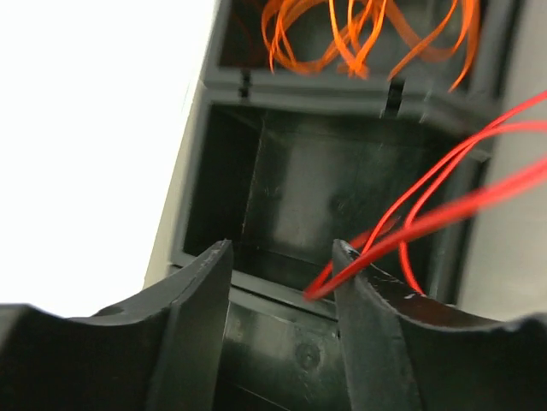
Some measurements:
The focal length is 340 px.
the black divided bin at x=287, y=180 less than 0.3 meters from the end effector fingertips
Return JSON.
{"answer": true}
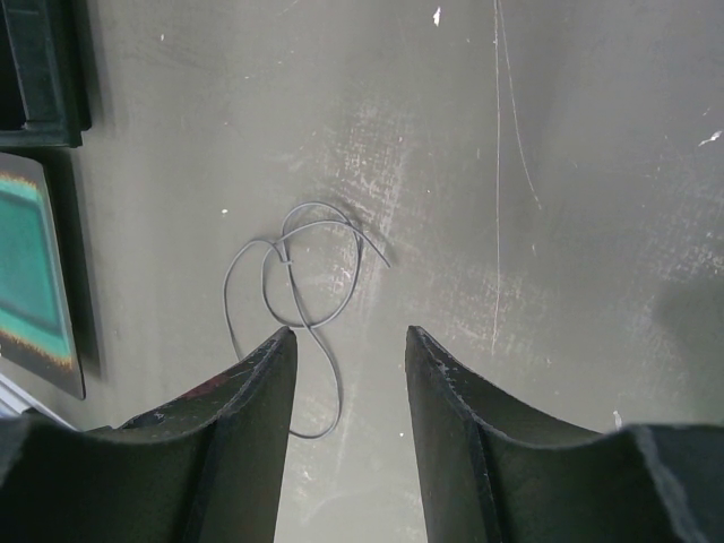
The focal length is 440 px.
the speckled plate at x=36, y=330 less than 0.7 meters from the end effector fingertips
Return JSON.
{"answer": true}
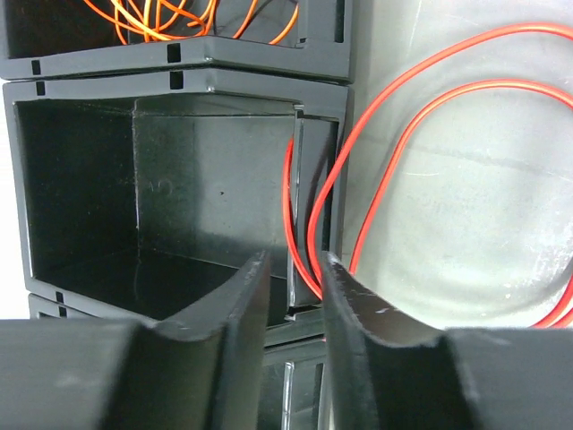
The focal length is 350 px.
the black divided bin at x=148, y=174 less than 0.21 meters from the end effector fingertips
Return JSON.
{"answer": true}
